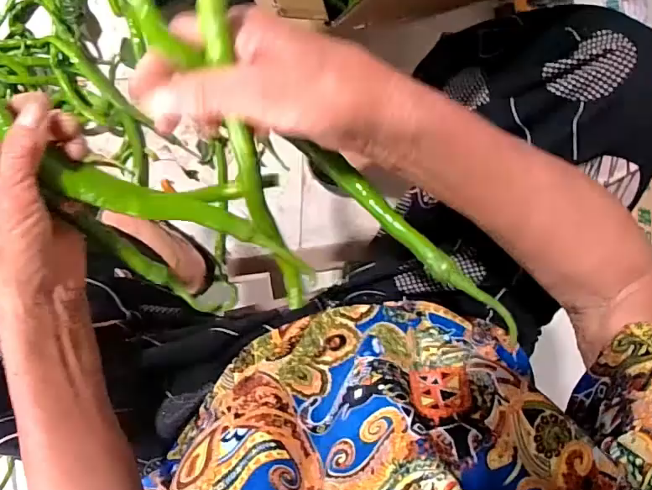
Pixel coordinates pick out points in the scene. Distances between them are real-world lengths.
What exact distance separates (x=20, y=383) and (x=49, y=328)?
0.135 ft

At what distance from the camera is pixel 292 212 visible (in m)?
0.697

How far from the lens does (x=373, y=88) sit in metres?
0.237

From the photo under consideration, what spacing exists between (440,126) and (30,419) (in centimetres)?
28.8

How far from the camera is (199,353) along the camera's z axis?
14.88 inches

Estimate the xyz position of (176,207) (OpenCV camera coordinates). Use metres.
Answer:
(-0.091, -0.023, 0.303)

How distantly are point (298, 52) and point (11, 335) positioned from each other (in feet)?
0.717

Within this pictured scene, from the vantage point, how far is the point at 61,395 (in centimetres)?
27.2

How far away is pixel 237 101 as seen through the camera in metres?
0.237

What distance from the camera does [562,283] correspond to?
0.299 m

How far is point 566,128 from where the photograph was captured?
1.139 ft

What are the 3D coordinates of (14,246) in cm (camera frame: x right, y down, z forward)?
(-16.2, 0.2, 23.5)

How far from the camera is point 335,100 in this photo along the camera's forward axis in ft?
0.767

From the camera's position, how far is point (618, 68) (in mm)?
300

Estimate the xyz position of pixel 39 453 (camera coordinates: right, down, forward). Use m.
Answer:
(-0.175, 0.139, 0.274)
